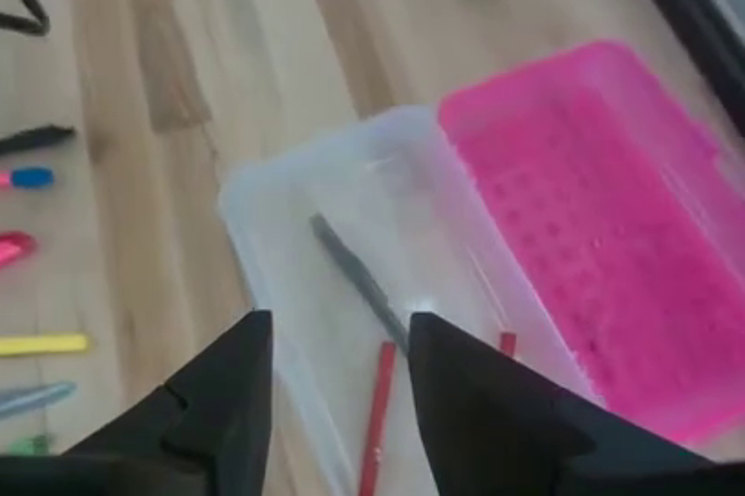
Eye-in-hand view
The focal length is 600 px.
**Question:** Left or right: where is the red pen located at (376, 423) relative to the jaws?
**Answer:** Right.

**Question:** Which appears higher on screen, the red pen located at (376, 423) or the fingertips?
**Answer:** The fingertips.

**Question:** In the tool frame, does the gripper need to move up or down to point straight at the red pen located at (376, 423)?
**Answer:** Down.

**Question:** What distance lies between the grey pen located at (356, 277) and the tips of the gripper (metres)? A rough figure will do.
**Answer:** About 0.24 m.

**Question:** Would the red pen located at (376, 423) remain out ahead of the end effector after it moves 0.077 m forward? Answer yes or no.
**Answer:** Yes.

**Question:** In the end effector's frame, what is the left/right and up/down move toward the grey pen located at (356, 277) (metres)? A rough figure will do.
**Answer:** 0.03 m to the right; 0.09 m down.

